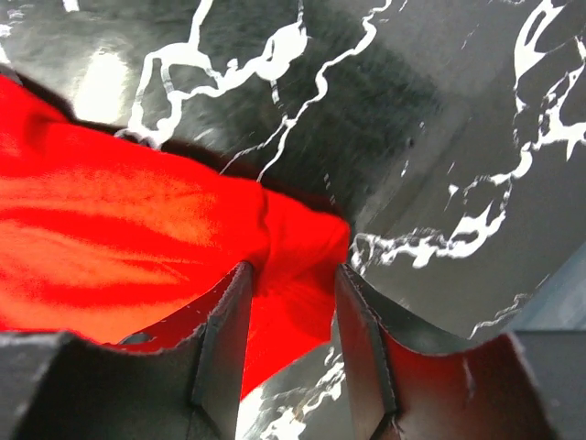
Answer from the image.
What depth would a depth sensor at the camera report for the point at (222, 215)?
13.5 cm
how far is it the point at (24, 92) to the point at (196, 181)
6.6 cm
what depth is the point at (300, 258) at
14.3 cm
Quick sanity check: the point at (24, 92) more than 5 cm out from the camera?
yep
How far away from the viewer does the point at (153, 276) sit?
14.2 cm
